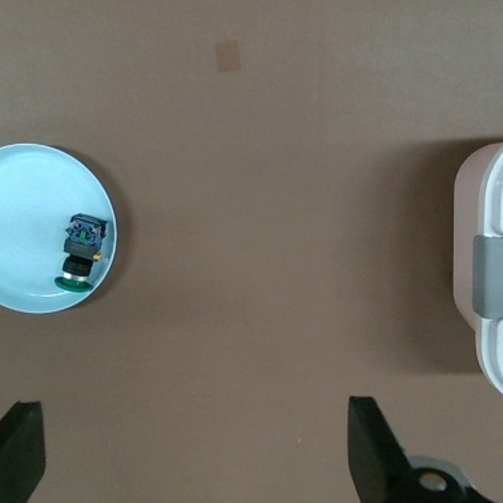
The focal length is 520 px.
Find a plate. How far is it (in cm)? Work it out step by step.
Pixel: (1, 234)
Opposite edges: (31, 144), (31, 313)
Span in the image = 313 - 144 = 169 px
Real span: about 18.5 cm
Distance = focal length * real span / span in the image = 520 * 18.5 / 169 = 56.9 cm
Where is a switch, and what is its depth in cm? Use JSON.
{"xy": [84, 250], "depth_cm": 53.7}
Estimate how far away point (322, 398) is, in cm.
58.3
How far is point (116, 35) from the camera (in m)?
0.53
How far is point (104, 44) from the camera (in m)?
0.54
